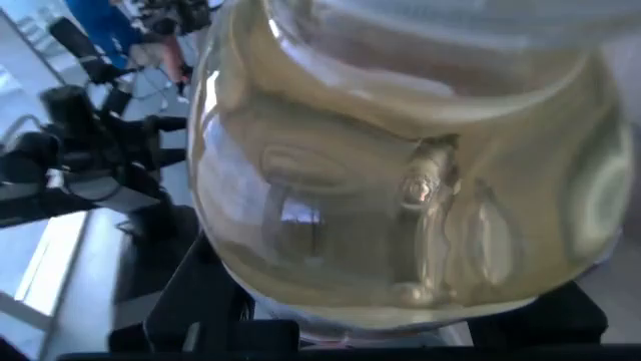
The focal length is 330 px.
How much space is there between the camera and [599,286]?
0.420 meters

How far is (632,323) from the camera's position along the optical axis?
38.0 cm

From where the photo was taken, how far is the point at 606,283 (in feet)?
1.376
